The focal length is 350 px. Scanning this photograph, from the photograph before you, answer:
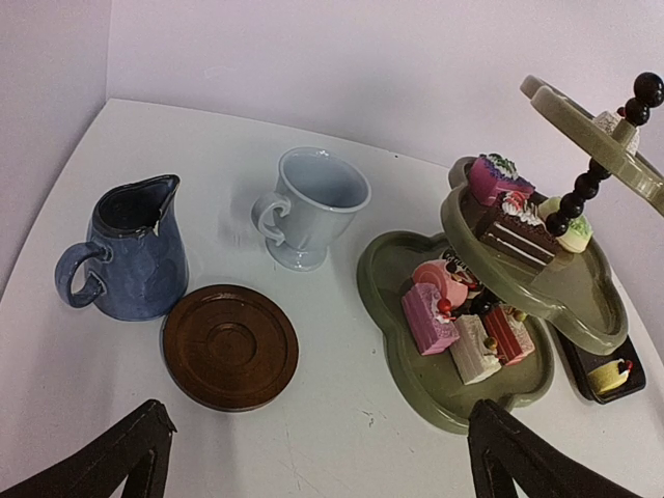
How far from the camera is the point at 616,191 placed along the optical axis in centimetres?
71.7

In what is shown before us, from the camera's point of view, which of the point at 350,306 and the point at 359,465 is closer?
the point at 359,465

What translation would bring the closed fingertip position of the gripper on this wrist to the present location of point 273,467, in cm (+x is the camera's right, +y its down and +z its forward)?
(-3.5, 11.0, 12.6)

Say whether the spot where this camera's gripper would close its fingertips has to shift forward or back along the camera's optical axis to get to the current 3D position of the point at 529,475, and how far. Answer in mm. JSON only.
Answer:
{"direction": "back", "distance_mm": 36}

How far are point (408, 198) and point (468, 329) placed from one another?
0.808 ft

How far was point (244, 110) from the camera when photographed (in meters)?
0.520

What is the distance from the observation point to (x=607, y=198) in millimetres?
745

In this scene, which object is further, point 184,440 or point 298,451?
point 298,451

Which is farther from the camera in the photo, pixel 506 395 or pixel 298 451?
pixel 506 395

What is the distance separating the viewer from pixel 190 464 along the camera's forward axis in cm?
20.0

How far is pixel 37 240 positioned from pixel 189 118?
11.19 inches

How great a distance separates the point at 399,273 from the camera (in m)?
0.398

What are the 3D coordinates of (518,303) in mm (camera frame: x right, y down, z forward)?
(138, 42, 219)

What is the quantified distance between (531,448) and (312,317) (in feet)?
0.875

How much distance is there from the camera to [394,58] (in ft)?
1.589

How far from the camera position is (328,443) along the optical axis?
24.4 centimetres

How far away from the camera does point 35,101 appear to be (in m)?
0.236

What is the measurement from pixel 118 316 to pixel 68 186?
0.181m

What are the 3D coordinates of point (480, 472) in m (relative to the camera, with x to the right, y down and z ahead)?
(0.046, 0.066, 0.080)

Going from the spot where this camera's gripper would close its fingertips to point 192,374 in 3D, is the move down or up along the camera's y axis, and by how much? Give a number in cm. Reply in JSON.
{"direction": "down", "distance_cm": 4.4}

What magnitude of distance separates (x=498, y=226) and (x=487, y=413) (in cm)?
19.7

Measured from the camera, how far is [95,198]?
0.319m

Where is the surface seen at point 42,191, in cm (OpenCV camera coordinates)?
(-30.2, -5.6, 29.5)

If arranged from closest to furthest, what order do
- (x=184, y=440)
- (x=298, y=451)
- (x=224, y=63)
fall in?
(x=184, y=440) < (x=298, y=451) < (x=224, y=63)

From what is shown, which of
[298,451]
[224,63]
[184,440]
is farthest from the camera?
[224,63]

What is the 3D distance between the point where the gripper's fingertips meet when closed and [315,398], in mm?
189

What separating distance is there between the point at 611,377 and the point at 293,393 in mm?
446
